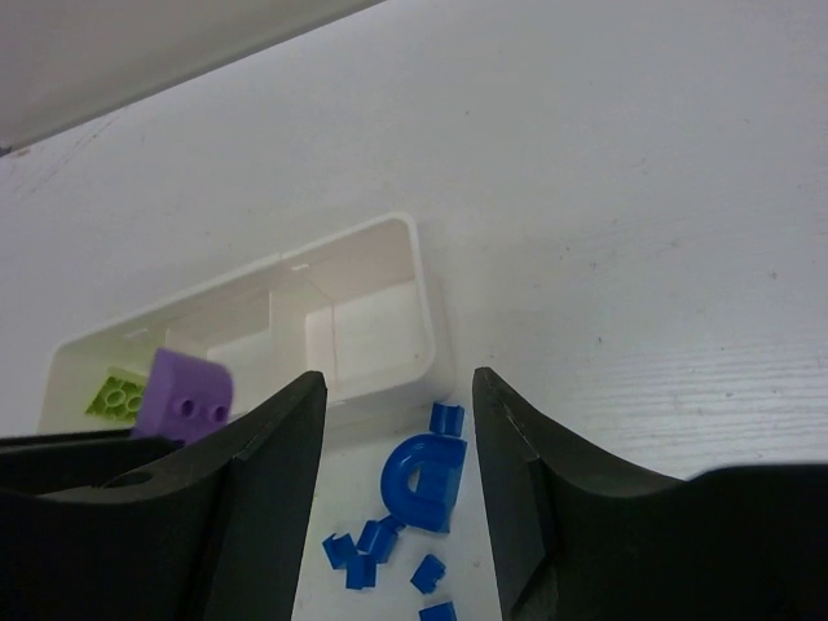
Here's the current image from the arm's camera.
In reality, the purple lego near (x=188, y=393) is 3 cm wide.
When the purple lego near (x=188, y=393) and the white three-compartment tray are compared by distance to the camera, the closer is the purple lego.
